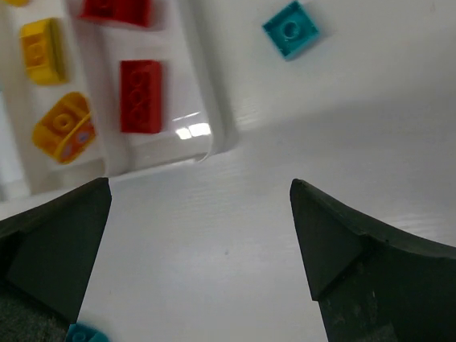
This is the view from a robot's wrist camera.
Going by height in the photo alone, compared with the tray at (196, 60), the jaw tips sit lower.
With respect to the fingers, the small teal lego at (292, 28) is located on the right.
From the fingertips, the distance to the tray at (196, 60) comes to 164 millimeters.
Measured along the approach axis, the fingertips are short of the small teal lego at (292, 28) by 144 millimeters.
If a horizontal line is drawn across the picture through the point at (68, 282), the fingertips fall above it.
